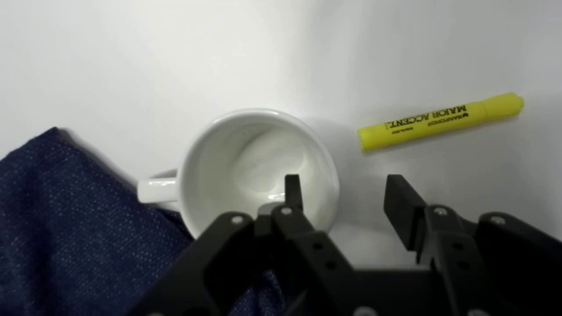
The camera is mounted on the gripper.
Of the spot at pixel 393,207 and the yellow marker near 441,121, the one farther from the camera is the yellow marker near 441,121.
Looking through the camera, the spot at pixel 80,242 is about 25.6 cm away.
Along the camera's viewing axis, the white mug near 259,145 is 26.5 cm out.
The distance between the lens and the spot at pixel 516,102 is 23.4 cm.
